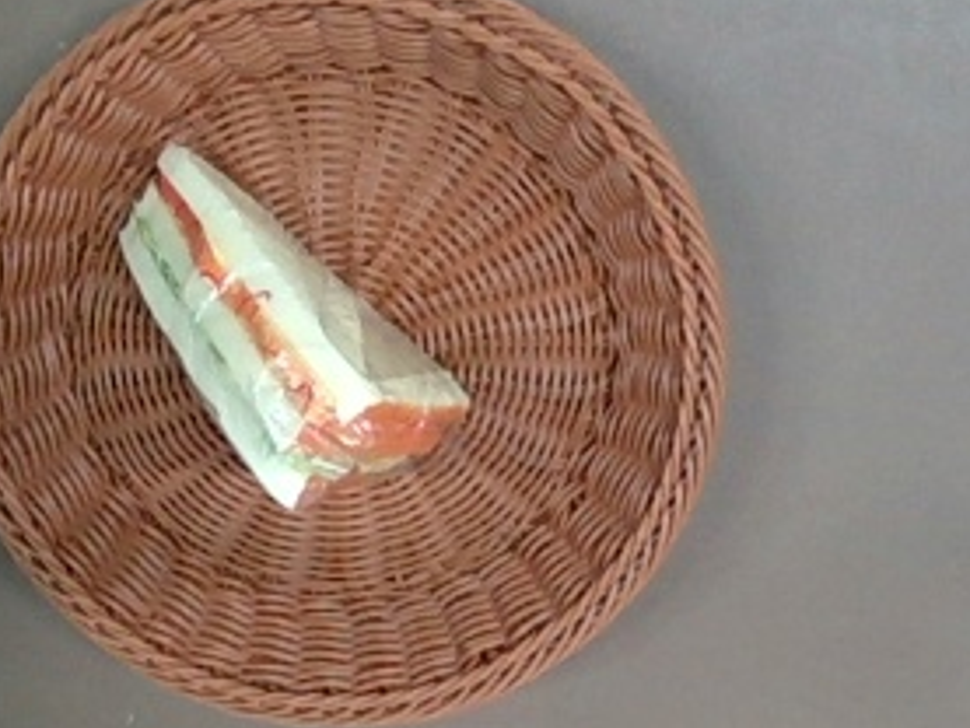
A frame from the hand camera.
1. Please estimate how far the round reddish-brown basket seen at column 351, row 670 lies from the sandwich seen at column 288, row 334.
Roughly 0.170m.
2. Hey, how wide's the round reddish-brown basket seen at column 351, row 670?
Roughly 0.292m.
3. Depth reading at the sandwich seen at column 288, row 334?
Roughly 0.453m.
